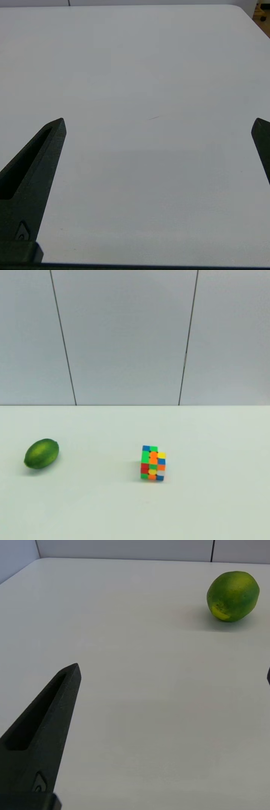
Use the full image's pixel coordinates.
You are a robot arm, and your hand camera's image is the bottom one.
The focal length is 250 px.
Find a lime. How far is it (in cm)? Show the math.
Position in the image: (232, 596)
Edge pixels: (210, 611), (254, 579)
Span in the image = sqrt((254 - 210)^2 + (611 - 579)^2) = 54 px
Real span: about 6.9 cm
Depth = focal length * real span / span in the image = 250 * 6.9 / 54 = 31.9 cm
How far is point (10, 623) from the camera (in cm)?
34.6
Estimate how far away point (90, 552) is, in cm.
57.5
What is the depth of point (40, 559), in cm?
57.3
